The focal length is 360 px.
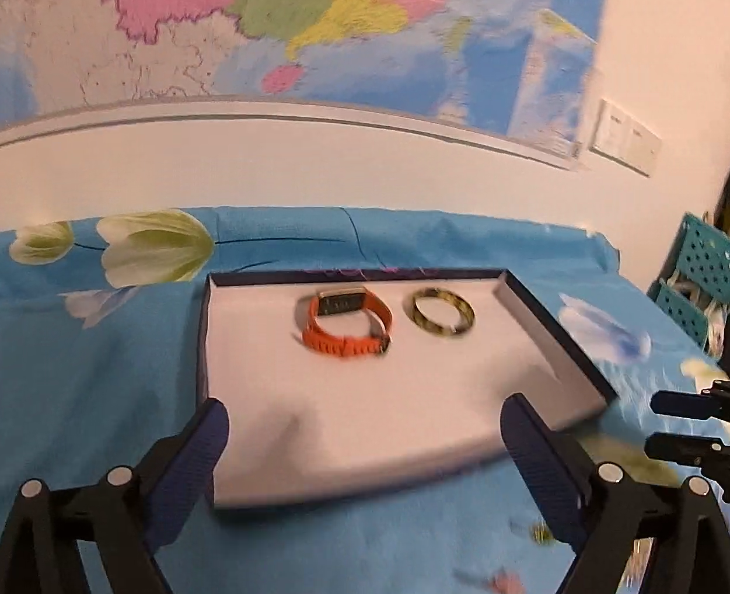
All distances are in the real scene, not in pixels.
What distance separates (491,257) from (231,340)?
350mm

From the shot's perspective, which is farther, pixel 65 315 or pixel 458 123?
pixel 458 123

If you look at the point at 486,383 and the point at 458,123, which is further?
the point at 458,123

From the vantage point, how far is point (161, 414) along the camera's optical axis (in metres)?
0.188

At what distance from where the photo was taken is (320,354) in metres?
0.259

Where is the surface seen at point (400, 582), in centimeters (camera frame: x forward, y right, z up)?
(13.8, 1.8, -14.4)

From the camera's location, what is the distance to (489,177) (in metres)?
0.423

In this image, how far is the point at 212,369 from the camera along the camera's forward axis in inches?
8.93

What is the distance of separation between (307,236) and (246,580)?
308 mm

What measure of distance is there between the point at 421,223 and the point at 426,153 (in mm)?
83

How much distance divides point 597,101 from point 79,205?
2.237ft

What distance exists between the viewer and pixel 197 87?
0.258 meters

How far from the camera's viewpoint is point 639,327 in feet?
1.247

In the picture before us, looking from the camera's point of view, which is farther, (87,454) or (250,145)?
(250,145)

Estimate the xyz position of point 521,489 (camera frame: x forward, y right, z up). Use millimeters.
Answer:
(192, 101, -123)

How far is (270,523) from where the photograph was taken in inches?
6.06

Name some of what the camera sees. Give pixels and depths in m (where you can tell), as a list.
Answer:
- blue cloth (39, 378)
- coloured wall map (272, 11): 0.236 m
- white-lined tray (360, 426): 0.215 m
- tortoiseshell bangle (441, 312)

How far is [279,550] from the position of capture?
143mm
